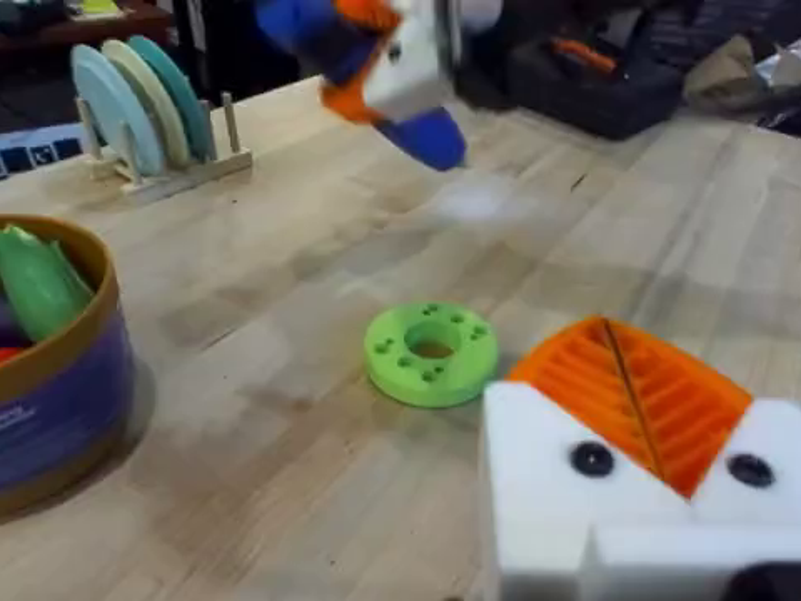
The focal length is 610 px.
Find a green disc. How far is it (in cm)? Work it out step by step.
Pixel: (428, 339)
Edge pixels: (366, 356), (496, 356)
Span in pixels = 496 - 366 = 130 px
Real span ~ 8.3 cm
Depth = focal length * real span / span in pixels = 610 * 8.3 / 130 = 38.9 cm
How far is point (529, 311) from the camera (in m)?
0.466
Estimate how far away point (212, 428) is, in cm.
35.0
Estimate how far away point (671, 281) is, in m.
0.518
